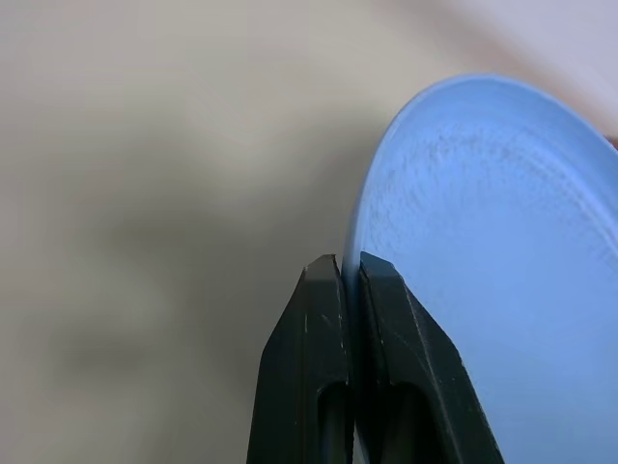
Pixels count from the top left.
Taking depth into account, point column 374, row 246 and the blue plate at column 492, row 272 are 5.7 cm apart.
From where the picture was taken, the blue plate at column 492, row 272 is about 14.3 cm away.
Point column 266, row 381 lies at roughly 6.2 cm from the camera.
